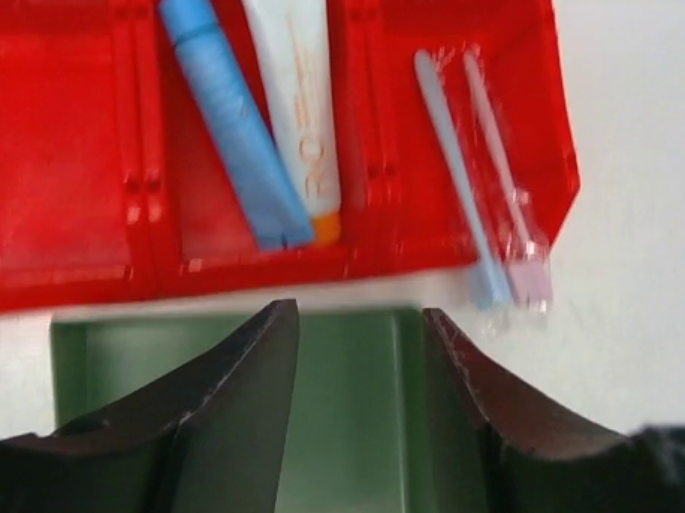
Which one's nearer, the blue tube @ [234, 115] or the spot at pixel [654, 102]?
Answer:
The blue tube @ [234, 115].
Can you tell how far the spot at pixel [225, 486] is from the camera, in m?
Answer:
0.087 m.
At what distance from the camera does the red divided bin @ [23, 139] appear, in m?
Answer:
0.354 m.
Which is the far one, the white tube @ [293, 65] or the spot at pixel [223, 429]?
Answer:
The white tube @ [293, 65].
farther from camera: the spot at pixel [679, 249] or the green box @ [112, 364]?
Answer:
The spot at pixel [679, 249].
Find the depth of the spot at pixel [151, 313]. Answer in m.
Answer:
0.362 m.
